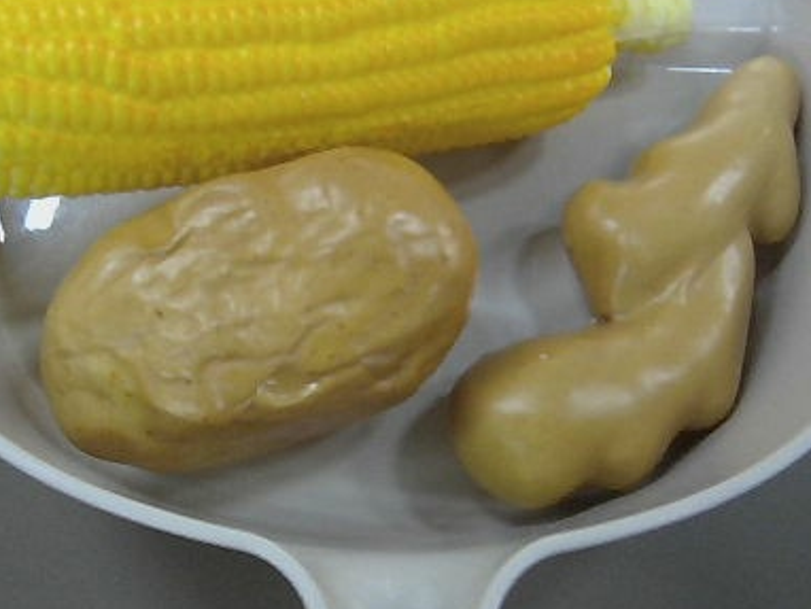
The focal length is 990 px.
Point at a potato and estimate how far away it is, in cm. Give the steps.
Position in the image: (285, 300)
Edges: (43, 383), (472, 240)
Size in the image = sqrt((472 - 43)^2 + (383 - 240)^2) = 452 px
True size: about 8.6 cm
Depth = focal length * true size / size in the image = 990 * 8.6 / 452 = 18.8 cm
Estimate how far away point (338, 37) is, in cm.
19.5
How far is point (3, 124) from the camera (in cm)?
18.2
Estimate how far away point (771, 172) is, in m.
0.22
